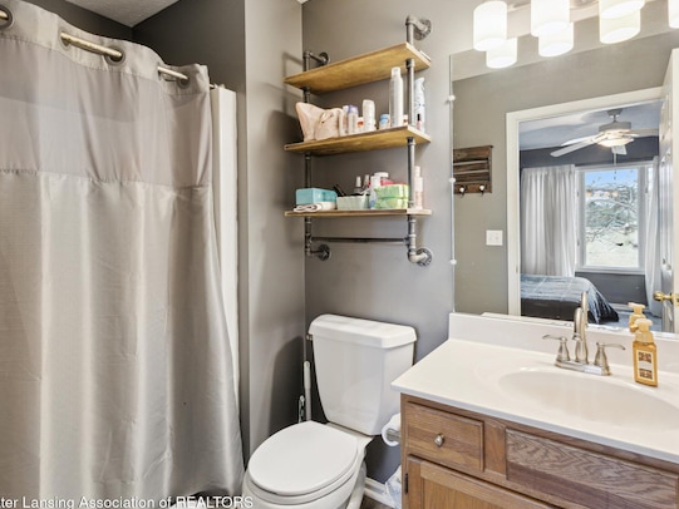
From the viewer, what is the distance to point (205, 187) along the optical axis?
1.47 m

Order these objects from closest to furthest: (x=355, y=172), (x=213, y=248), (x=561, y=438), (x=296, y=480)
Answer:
(x=561, y=438) → (x=296, y=480) → (x=213, y=248) → (x=355, y=172)

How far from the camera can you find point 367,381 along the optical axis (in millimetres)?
1507

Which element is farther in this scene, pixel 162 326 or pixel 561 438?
pixel 162 326

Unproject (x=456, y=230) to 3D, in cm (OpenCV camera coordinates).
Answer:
(46, -10, 151)

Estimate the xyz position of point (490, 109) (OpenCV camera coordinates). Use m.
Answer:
(0.57, -0.55, 1.46)

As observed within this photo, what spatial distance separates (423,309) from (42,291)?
134cm

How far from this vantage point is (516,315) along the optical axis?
1406mm

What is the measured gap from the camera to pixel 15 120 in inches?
42.4

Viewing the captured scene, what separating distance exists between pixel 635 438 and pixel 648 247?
0.67 m

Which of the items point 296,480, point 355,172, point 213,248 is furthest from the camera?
point 355,172

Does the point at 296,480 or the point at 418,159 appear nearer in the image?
the point at 296,480

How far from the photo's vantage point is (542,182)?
1.36 meters

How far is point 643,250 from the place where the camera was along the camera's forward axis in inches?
47.6

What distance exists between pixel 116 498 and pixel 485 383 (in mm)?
1308

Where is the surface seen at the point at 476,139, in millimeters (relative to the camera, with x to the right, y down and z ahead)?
(528, -443, 1477)

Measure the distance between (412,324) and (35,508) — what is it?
1405mm

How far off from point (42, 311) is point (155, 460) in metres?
0.71

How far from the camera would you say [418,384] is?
1065mm

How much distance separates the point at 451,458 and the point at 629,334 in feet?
2.35

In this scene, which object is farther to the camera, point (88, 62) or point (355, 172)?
point (355, 172)

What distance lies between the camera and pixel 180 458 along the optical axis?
1481mm

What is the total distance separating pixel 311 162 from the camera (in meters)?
1.87
